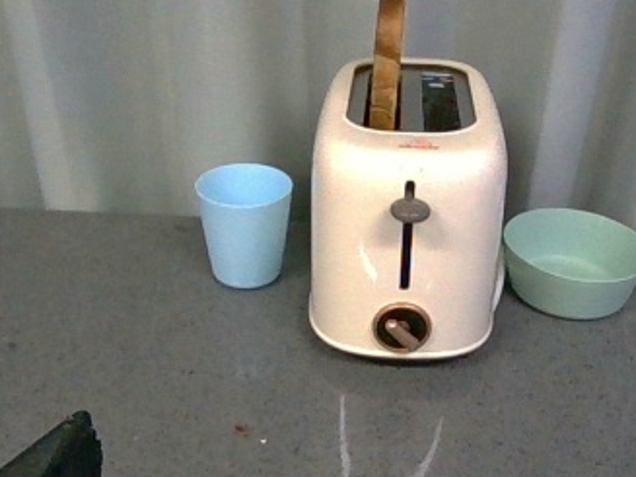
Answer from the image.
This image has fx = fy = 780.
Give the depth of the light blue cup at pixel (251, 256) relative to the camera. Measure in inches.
24.6 inches

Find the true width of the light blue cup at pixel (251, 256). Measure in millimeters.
66 millimeters

